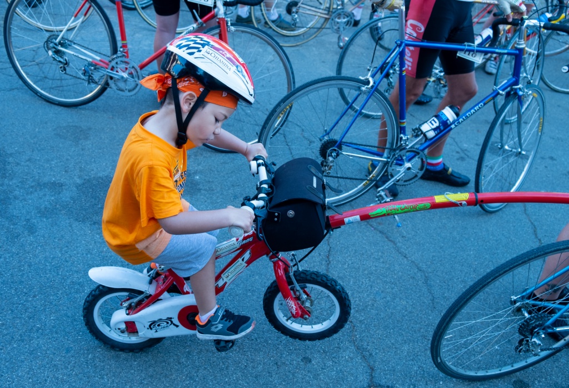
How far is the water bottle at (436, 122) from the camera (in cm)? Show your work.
Edges: (423, 134), (458, 108)
Physical size ≈ 31.4 cm
Size in the image = √((458 - 423)² + (134 - 108)²) = 44 px
Focal length ≈ 440 px
Distance from the camera = focal length × physical size / size in the image = 440 × 31.4 / 44 = 314.0 cm
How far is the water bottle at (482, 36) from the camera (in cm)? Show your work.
Edges: (474, 44), (492, 30)
Physical size ≈ 16.3 cm
Size in the image = √((492 - 474)² + (44 - 30)²) = 23 px
Distance from the camera = focal length × physical size / size in the image = 440 × 16.3 / 23 = 311.8 cm
